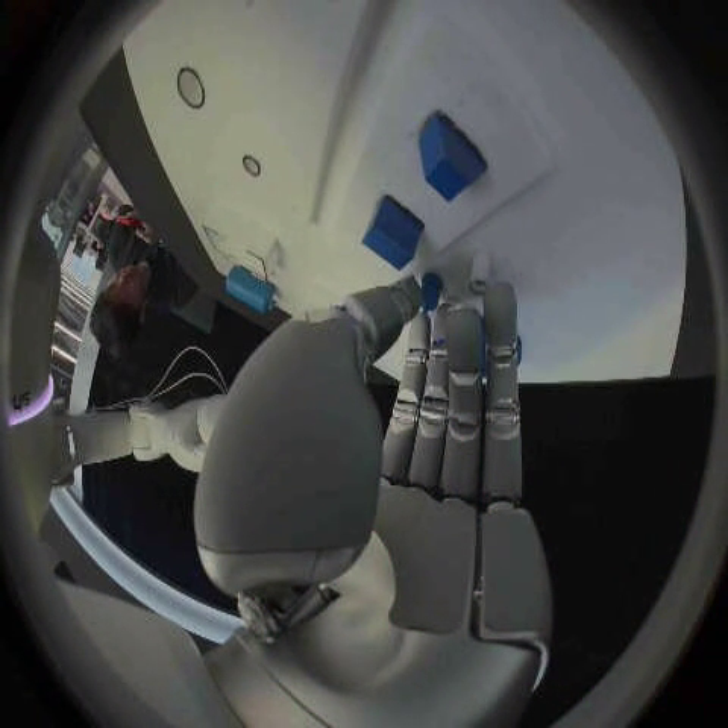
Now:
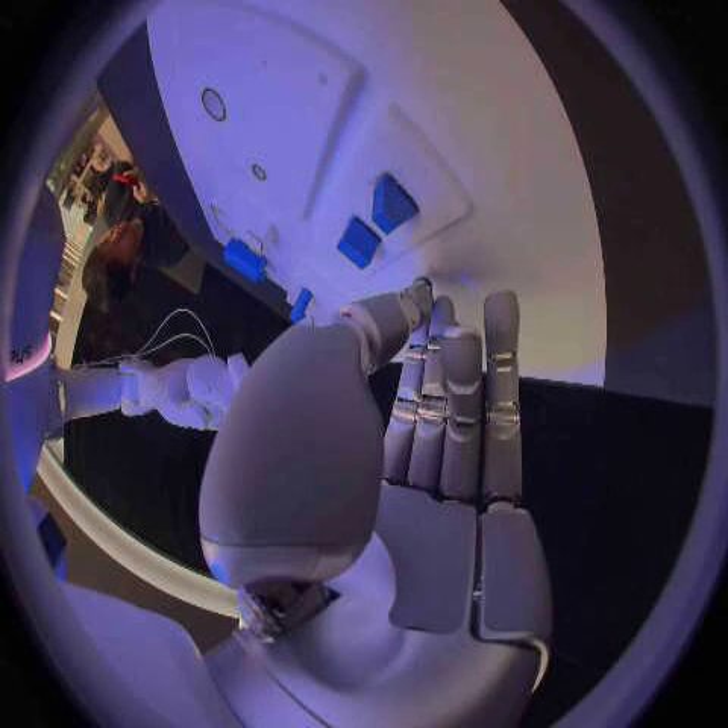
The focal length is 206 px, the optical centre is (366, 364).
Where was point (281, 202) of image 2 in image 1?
[282, 202]
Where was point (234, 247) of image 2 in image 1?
[236, 276]
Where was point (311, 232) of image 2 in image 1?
[323, 238]
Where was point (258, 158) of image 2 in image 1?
[250, 148]
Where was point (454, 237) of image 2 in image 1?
[524, 209]
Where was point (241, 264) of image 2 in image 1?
[246, 294]
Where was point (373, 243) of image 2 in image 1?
[414, 229]
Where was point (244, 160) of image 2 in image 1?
[234, 154]
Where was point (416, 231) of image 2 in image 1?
[480, 201]
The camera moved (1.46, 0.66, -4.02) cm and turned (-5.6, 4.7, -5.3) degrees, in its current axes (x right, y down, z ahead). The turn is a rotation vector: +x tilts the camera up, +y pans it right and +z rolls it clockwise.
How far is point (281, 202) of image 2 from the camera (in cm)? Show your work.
In image 1: (282, 202)
Lens distortion: too large to triangulate
Depth: about 13.4 cm
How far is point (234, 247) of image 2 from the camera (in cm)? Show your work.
In image 1: (236, 276)
Lens distortion: too large to triangulate
Depth: about 23.5 cm
